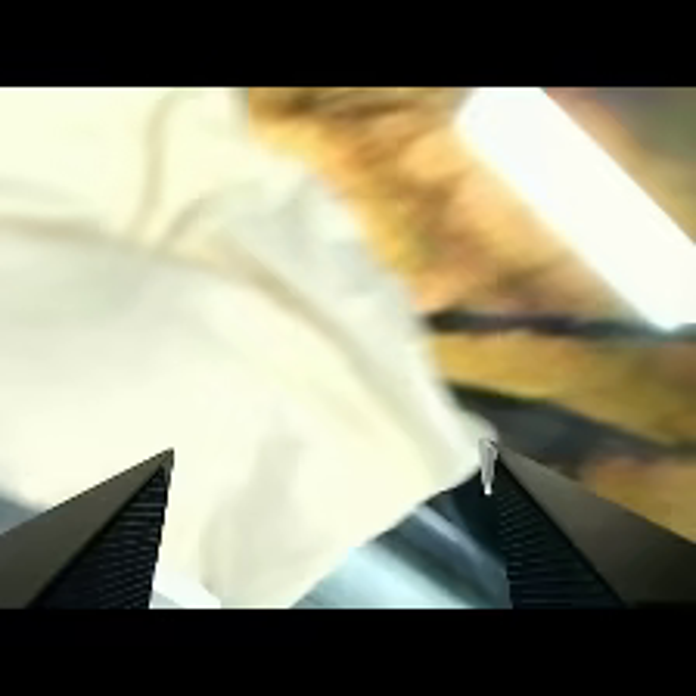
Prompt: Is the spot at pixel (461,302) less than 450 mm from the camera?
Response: Yes

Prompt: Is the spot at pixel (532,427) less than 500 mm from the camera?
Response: Yes

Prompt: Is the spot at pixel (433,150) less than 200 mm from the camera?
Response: No

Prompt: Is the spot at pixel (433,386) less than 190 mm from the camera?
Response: No

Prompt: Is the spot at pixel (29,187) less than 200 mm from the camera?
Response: No

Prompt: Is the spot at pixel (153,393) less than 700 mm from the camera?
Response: Yes

